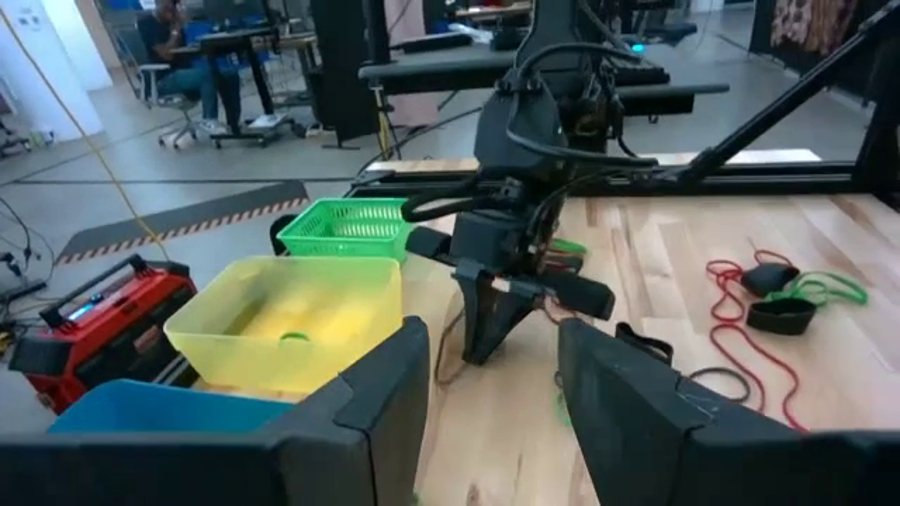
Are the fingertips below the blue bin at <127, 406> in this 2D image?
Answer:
no
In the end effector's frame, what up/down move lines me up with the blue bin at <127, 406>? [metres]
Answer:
down: 0.164 metres
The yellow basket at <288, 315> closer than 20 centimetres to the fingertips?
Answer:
no
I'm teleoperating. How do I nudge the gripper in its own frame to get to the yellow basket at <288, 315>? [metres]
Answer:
left: 0.189 metres, down: 0.171 metres, forward: 0.343 metres
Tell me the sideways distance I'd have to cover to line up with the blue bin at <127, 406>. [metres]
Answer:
left: 0.254 metres
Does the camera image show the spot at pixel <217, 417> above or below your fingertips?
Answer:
below
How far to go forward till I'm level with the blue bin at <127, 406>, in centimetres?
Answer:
18.0 centimetres
